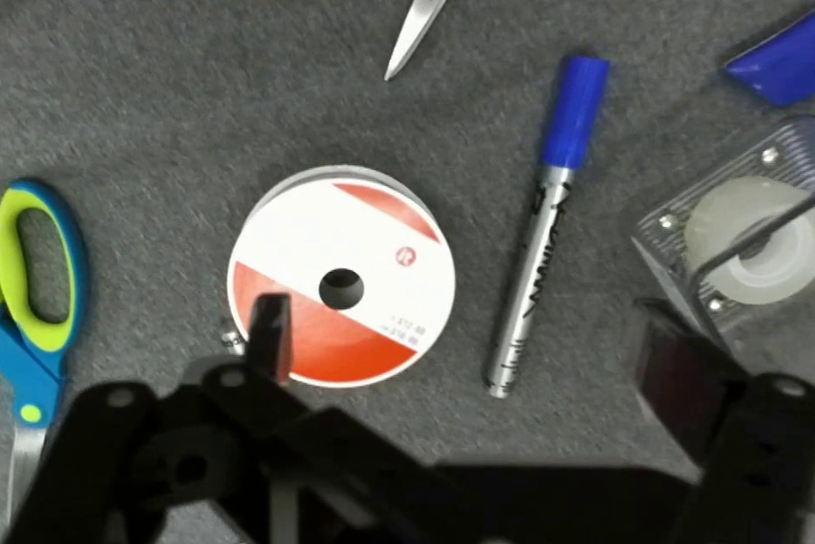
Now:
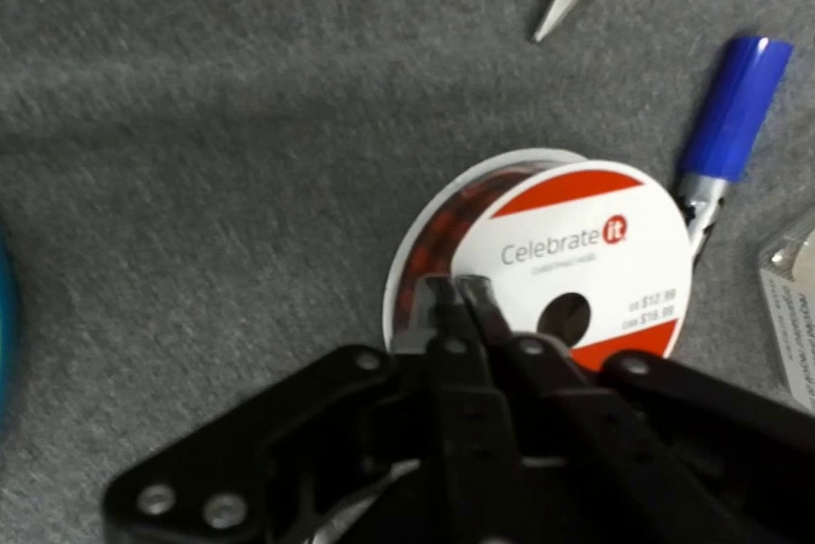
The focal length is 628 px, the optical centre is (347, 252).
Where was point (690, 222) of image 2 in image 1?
[541, 202]
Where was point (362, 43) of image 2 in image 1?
[265, 95]
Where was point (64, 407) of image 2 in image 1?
[119, 318]
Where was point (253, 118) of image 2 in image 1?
[203, 147]
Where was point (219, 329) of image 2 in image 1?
[202, 275]
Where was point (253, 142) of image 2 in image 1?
[205, 161]
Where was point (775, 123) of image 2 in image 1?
[636, 116]
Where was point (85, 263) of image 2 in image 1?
[120, 235]
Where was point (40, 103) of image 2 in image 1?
[80, 150]
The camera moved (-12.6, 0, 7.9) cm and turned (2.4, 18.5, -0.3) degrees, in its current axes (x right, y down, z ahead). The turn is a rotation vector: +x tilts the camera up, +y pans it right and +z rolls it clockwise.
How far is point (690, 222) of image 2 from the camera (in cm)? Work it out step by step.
Match in image 1: (541, 202)
Lens distortion: small
Corrected for the turn = (541, 202) rotated by (-2.4, -18.5, 0.3) degrees = (332, 231)
Shift in x = 332 − 690 = -358 px
Pixels from centre = 332 − 347 = -15 px
Depth = (focal length × move right − pixels from centre × move ahead) ÷ shift = (628 × (-12.6) − (-15) × 7.9) ÷ (-358) = (-7912.8 − (-118.5)) ÷ (-358) = -7794.3 ÷ (-358) = 21.8 cm
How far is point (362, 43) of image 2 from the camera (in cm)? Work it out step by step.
Match in image 1: (265, 95)
Lens distortion: small
Corrected for the turn = (265, 95) rotated by (-2.4, -18.5, 0.3) degrees = (44, 107)
Shift in x = 44 − 362 = -318 px
Pixels from centre = 44 − 347 = -303 px
Depth = (focal length × move right − pixels from centre × move ahead) ÷ shift = (628 × (-12.6) − (-303) × 7.9) ÷ (-318) = (-7912.8 − (-2393.7)) ÷ (-318) = -5519.1 ÷ (-318) = 17.4 cm
